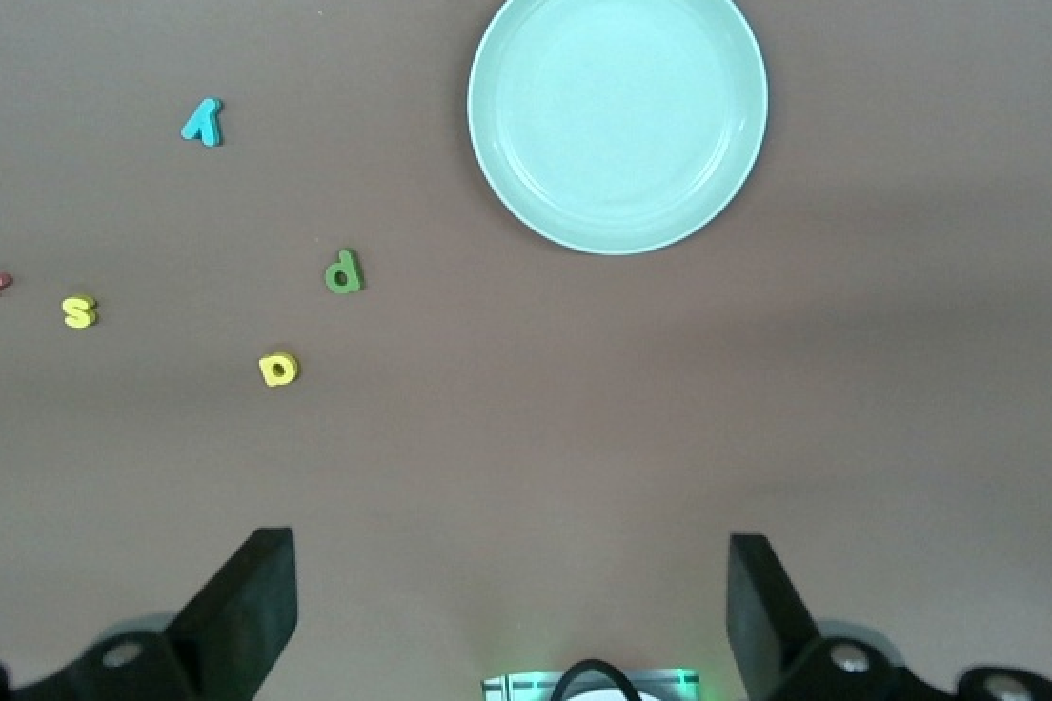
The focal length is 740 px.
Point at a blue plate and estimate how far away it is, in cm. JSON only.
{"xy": [620, 88], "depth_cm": 50.6}
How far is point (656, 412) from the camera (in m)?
0.588
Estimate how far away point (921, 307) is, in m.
0.559
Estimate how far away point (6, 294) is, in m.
0.560
